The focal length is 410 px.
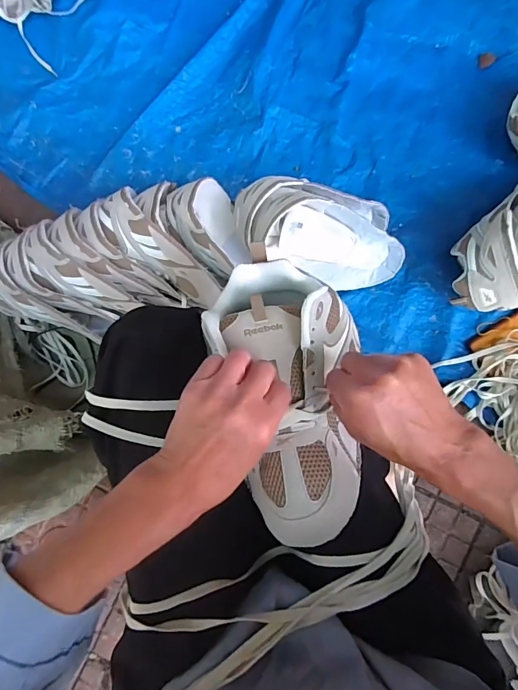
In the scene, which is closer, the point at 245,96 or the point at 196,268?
the point at 196,268

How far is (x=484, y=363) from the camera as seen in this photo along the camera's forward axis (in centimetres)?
66.5

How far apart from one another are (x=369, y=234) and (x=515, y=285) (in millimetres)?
225

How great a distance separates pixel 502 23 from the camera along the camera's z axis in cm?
73.2

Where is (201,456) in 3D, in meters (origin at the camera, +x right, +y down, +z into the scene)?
(-0.037, 0.072, 0.261)

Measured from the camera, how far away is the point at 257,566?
377 mm

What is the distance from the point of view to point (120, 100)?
0.805 meters

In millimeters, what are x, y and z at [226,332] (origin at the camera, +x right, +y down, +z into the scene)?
(-29, -11, 365)

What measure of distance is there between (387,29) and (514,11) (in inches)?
8.90

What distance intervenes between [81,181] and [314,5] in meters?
0.560

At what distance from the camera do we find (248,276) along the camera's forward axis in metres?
0.391

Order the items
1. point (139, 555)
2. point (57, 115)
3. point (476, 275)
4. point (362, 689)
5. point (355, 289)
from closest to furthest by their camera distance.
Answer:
point (139, 555)
point (362, 689)
point (476, 275)
point (355, 289)
point (57, 115)

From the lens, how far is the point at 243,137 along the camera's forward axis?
768 millimetres

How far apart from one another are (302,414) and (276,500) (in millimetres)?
73

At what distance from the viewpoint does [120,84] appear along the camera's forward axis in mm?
807

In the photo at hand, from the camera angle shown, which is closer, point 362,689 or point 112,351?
point 362,689

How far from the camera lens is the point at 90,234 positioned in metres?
0.619

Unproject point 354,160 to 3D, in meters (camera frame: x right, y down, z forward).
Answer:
(0.176, -0.339, 0.750)

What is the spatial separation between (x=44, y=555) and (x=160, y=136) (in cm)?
75.4

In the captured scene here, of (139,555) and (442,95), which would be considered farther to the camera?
(442,95)

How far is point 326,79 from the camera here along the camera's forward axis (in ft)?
2.517

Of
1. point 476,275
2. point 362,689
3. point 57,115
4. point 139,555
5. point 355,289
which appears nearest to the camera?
point 139,555

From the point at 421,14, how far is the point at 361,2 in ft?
0.375
